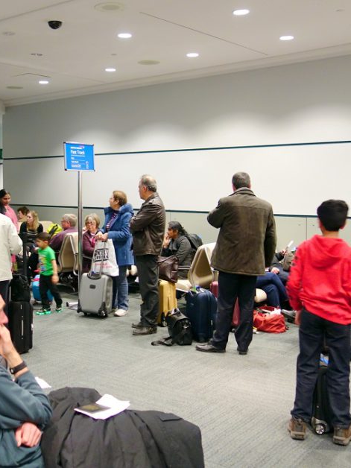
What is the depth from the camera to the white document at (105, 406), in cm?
252.0
